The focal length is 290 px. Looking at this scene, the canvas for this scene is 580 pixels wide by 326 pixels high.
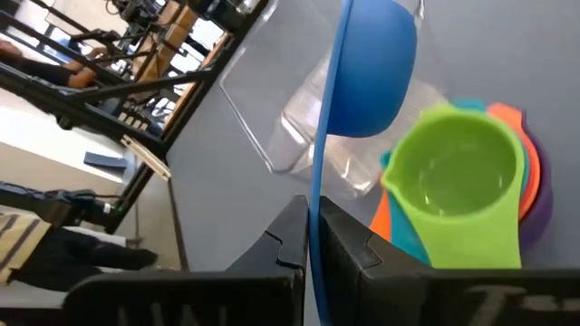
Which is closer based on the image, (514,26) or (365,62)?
(365,62)

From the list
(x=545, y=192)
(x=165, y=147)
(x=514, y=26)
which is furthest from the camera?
(x=165, y=147)

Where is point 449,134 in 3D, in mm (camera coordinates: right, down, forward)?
(96, -17, 176)

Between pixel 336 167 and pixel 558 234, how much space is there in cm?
18.7

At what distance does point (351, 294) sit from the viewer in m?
0.064

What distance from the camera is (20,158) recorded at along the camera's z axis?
3227 millimetres

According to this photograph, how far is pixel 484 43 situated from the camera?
25.2 cm

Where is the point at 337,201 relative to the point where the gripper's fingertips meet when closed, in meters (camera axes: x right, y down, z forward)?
(0.039, 0.020, 0.195)

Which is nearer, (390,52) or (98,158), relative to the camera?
(390,52)

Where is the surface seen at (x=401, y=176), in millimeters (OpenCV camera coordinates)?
(70, 8, 186)

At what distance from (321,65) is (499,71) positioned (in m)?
0.225

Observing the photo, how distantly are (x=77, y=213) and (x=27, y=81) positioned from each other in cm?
29.3

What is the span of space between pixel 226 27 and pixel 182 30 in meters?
1.188

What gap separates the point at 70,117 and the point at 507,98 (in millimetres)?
754

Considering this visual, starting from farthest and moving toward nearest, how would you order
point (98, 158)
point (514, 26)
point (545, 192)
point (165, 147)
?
point (98, 158) > point (165, 147) > point (514, 26) > point (545, 192)

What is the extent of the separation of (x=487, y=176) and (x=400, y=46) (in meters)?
0.108

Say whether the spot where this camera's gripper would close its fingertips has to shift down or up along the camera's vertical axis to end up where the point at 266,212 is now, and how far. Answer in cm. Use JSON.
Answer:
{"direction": "down", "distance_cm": 4.4}

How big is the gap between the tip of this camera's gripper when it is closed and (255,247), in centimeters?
4.4

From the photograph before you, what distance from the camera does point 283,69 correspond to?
1.603 feet

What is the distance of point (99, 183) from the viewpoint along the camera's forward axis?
3613mm

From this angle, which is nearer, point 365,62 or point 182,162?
point 365,62

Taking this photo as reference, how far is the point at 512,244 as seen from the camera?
0.445ft

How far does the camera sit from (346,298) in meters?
0.068

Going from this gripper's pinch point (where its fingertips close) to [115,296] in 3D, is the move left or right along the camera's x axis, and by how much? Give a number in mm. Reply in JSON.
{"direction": "left", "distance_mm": 31}

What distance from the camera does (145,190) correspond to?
2.421 feet

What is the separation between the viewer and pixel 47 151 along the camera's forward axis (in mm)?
3360

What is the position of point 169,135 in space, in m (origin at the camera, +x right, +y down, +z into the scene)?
(-0.306, -0.072, 0.755)
